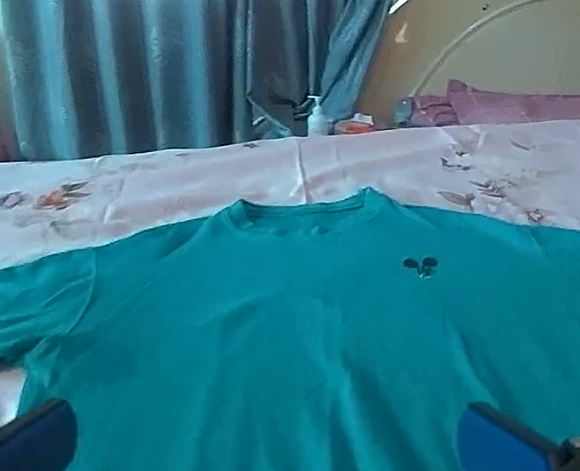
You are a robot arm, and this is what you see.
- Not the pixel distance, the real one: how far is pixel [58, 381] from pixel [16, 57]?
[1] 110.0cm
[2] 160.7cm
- 2
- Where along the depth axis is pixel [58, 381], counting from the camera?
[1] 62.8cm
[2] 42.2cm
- 2
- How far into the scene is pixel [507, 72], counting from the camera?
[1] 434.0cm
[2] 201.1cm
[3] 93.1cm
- 2
